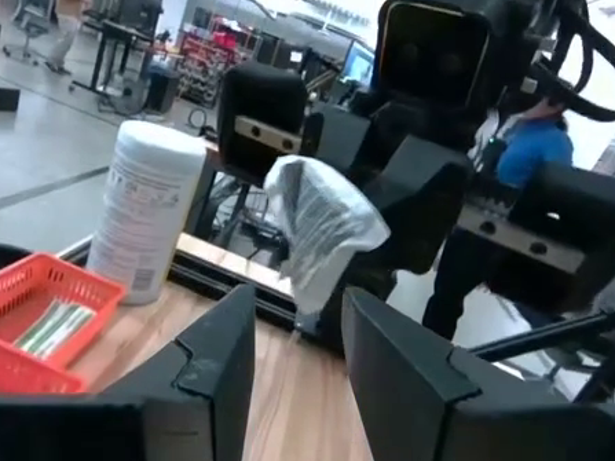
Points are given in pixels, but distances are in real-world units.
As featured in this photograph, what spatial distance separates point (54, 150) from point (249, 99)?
4.039 meters

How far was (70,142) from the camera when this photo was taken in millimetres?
3953

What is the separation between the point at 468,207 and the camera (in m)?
0.202

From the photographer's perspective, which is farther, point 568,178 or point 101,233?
point 101,233

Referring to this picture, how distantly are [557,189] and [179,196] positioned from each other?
1.393 ft

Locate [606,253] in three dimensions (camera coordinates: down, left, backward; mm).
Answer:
(9, -111, -179)

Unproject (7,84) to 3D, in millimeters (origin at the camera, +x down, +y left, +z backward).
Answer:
(-1527, 3123, -4327)

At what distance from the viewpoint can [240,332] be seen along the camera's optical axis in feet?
0.258

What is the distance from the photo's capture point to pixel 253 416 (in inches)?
18.51

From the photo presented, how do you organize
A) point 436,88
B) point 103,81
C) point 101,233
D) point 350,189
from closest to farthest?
1. point 350,189
2. point 436,88
3. point 101,233
4. point 103,81

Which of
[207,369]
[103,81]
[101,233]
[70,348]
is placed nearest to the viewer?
[207,369]

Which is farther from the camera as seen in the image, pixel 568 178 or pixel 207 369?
pixel 568 178

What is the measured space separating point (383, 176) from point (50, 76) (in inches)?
241.99

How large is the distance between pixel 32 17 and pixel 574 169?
6.167 m

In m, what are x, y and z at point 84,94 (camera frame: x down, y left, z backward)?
(-1.657, 2.705, -5.153)

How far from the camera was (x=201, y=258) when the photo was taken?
0.741 m

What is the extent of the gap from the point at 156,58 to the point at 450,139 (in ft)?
17.187

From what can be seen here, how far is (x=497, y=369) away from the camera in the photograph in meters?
0.069

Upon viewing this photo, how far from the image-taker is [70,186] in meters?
3.096

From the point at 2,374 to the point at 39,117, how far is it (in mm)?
4834

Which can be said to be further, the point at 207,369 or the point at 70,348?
the point at 70,348

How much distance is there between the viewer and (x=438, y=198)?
186 millimetres

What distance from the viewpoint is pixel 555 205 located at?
0.608 feet
